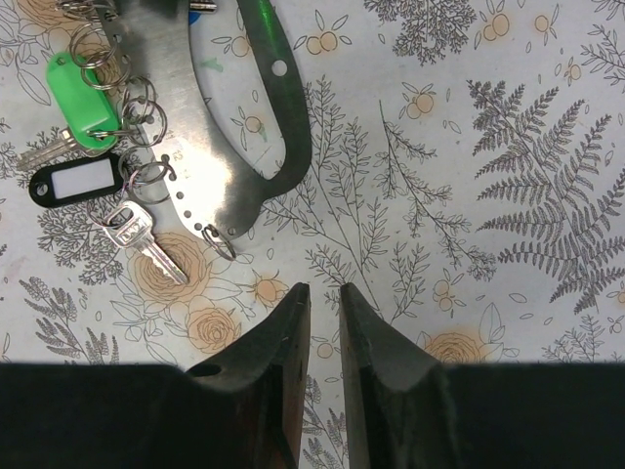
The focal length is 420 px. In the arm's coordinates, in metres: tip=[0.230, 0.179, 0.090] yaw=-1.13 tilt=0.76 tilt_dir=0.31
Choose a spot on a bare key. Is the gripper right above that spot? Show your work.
Bare key: pixel (131, 234)
Going straight down, the gripper lands at: (307, 253)
Gap right in the image ≈ -0.093 m
Gap up in the image ≈ 0.013 m
Image right, in the arm's axes = (cos(yaw), sin(yaw)) = (cos(-1.13), sin(-1.13)) = (0.427, -0.904)
Image up, in the arm's axes = (-sin(yaw), cos(yaw)) = (0.904, 0.427)
Move = gap right × image right + gap up × image up = -0.093 × (0.427, -0.904) + 0.013 × (0.904, 0.427) = (-0.028, 0.090) m
Target = tip + move = (0.230, 0.179) + (-0.028, 0.090) = (0.202, 0.269) m
Distance to move = √((-0.028)² + 0.090²) = 0.094 m
Lined up (within 0.02 m)? 0.094 ≥ 0.02, so no
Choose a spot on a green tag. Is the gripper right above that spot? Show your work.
Green tag: pixel (85, 105)
Going straight down, the gripper lands at: (307, 253)
Gap right in the image ≈ -0.109 m
Gap up in the image ≈ 0.078 m
Image right, in the arm's axes = (cos(yaw), sin(yaw)) = (cos(-1.13), sin(-1.13)) = (0.427, -0.904)
Image up, in the arm's axes = (-sin(yaw), cos(yaw)) = (0.904, 0.427)
Move = gap right × image right + gap up × image up = -0.109 × (0.427, -0.904) + 0.078 × (0.904, 0.427) = (0.024, 0.132) m
Target = tip + move = (0.230, 0.179) + (0.024, 0.132) = (0.254, 0.311) m
Distance to move = √(0.024² + 0.132²) = 0.134 m
Lined up (within 0.02 m)? 0.134 ≥ 0.02, so no
